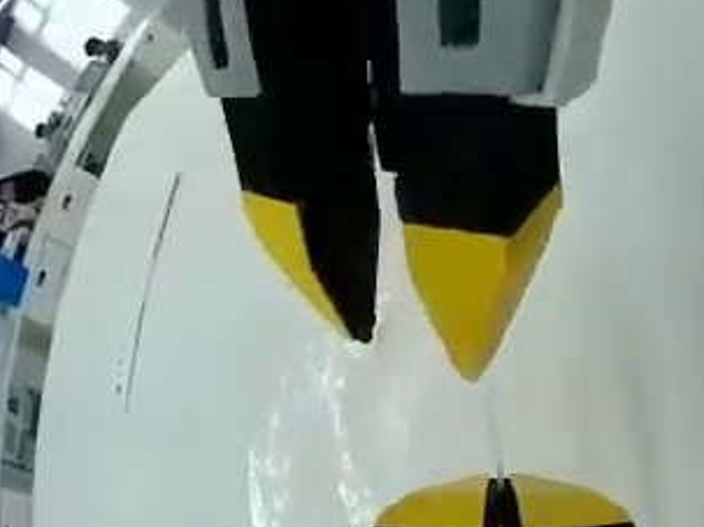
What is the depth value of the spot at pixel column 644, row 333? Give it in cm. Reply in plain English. In camera coordinates, the spot at pixel column 644, row 333 has a depth of 15.6 cm.
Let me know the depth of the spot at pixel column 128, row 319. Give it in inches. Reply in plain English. The camera sees the spot at pixel column 128, row 319 at a depth of 21.8 in.
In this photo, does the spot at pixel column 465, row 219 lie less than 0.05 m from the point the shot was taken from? no
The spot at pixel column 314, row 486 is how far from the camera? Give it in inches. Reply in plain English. The spot at pixel column 314, row 486 sits 9.7 in from the camera.
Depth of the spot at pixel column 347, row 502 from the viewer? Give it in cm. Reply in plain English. Along the camera's viewing axis, the spot at pixel column 347, row 502 is 22.8 cm out.
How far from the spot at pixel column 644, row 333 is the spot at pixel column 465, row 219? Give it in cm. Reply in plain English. distance from the spot at pixel column 465, row 219 to the spot at pixel column 644, row 333 is roughly 12.2 cm
